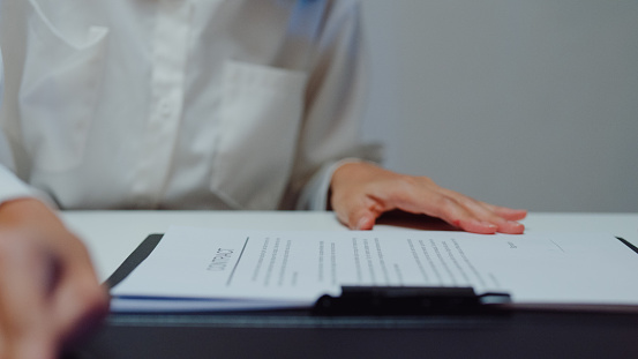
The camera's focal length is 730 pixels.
Q: Let me know how far beyond the black clipboard clip near <410, 300> the shirt pocket near <256, 134> sits along the viewing direction.
A: Around 0.322 meters, I think.
Q: Work out how far the spot at <299, 39> is from the camera's viewpoint.
A: I'd estimate 0.722 meters.
Q: Range to the spot at <254, 88>?
A: Roughly 0.679 meters from the viewpoint.
Q: Based on this photo, what's the distance between the black clipboard clip near <410, 300> and the shirt pocket near <256, 134>?
A: About 0.353 meters apart.
Q: From the spot at <143, 87>, how far is the spot at <254, 88>?
A: Estimated: 0.103 meters.
Q: If I'm looking through this camera, how far away is the spot at <143, 87>?
A: Estimated at 0.635 meters.
